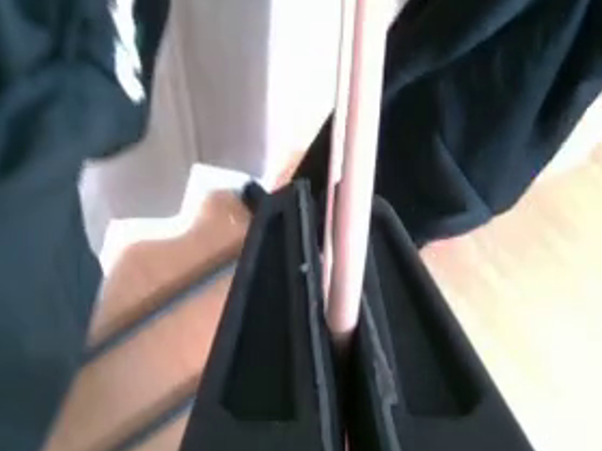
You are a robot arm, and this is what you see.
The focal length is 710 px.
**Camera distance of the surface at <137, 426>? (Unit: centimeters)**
116.4

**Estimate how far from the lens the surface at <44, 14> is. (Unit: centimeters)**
39.6

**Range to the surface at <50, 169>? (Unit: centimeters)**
38.0

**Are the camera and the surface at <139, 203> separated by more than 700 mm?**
yes

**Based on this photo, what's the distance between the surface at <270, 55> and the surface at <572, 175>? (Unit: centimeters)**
77.1

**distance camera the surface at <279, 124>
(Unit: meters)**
1.232

